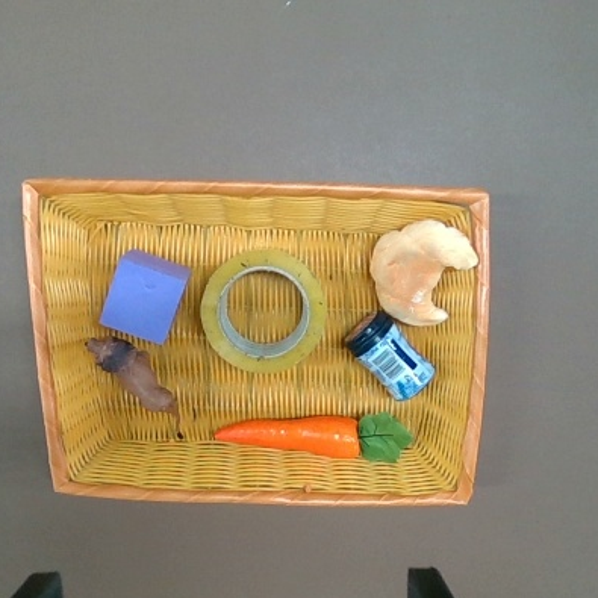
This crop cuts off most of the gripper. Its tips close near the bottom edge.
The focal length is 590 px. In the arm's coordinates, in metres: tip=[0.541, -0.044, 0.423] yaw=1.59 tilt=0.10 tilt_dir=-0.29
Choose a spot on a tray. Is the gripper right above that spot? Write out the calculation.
Tray: at (242, 193)
Spot straight below the gripper: (274, 334)
Error right in the image ≈ -0.022 m
Error up in the image ≈ 0.130 m
Image right, in the arm's axes = (cos(yaw), sin(yaw)) = (cos(1.59), sin(1.59)) = (-0.019, 1.000)
Image up, in the arm's axes = (-sin(yaw), cos(yaw)) = (-1.000, -0.019)
Move = error right × image right + error up × image up = -0.022 × (-0.019, 1.000) + 0.130 × (-1.000, -0.019) = (-0.130, -0.024) m
Target = tip + move = (0.541, -0.044) + (-0.130, -0.024) = (0.411, -0.068) m
Length of the move = √((-0.130)² + (-0.024)²) = 0.132 m
Lined up (within 0.02 m)? 0.132 ≥ 0.02, so no
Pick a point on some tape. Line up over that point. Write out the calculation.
Tape: at (264, 309)
Spot straight below the gripper: (274, 334)
Error right in the image ≈ -0.009 m
Error up in the image ≈ 0.025 m
Image right, in the arm's axes = (cos(yaw), sin(yaw)) = (cos(1.59), sin(1.59)) = (-0.019, 1.000)
Image up, in the arm's axes = (-sin(yaw), cos(yaw)) = (-1.000, -0.019)
Move = error right × image right + error up × image up = -0.009 × (-0.019, 1.000) + 0.025 × (-1.000, -0.019) = (-0.025, -0.009) m
Target = tip + move = (0.541, -0.044) + (-0.025, -0.009) = (0.516, -0.053) m
Length of the move = √((-0.025)² + (-0.009)²) = 0.027 m
Already lined up (within 0.02 m)? 0.027 ≥ 0.02, so no
